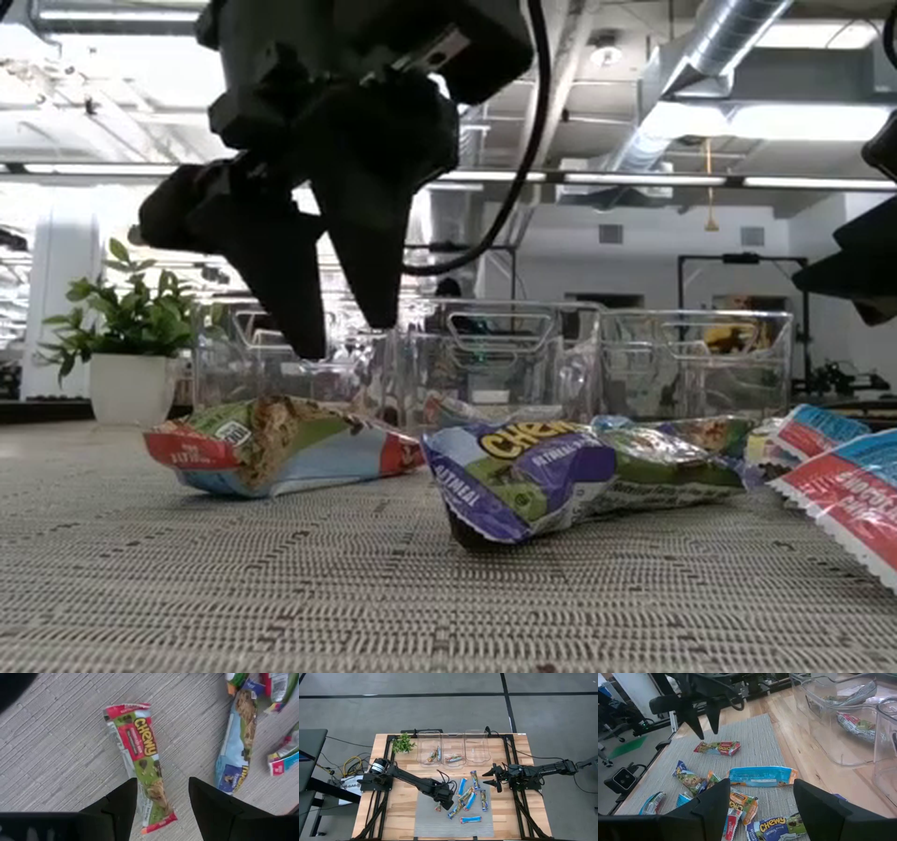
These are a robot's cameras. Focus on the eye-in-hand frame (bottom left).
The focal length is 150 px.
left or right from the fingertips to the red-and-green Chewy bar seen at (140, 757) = left
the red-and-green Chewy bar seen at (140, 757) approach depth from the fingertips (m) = 0.035
